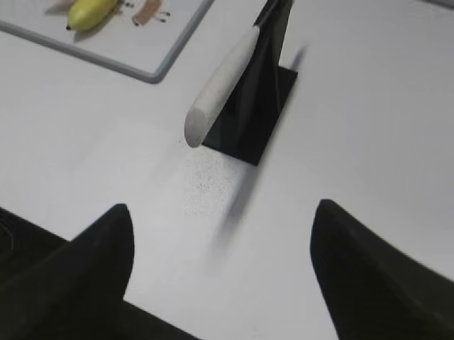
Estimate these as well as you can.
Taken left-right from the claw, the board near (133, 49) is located 12 centimetres to the left.
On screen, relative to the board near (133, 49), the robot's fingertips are lower.
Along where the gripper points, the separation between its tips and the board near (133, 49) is 41 centimetres.
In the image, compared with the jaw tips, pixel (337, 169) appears higher.
